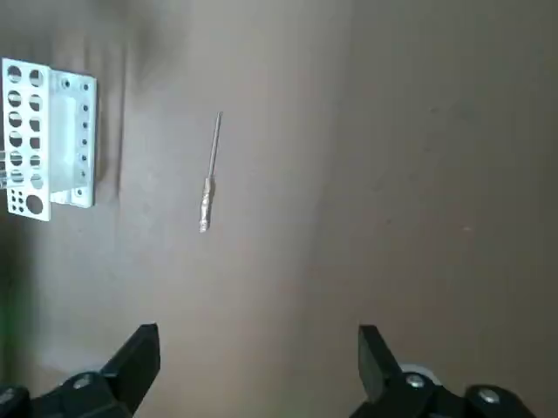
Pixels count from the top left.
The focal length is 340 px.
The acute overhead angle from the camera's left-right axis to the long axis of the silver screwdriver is 80 deg.
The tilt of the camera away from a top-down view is 16 deg.
